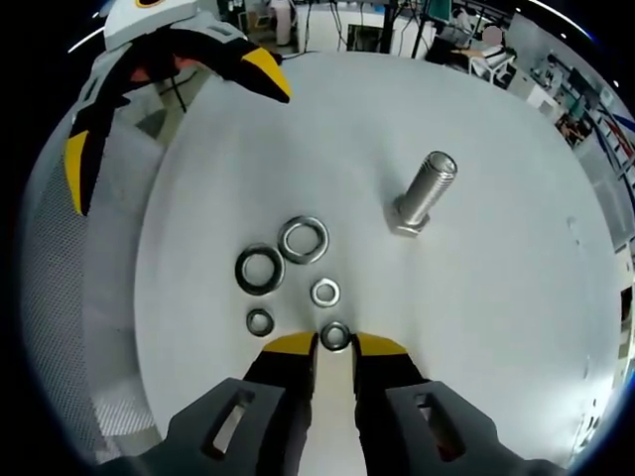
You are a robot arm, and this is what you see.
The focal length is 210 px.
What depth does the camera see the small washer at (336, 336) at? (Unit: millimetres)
121
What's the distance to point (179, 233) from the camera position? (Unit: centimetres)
14.6
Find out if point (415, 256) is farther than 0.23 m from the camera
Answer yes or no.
No.
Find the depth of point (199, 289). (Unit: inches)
5.1
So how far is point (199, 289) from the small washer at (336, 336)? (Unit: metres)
0.101
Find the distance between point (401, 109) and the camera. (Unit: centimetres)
20.9
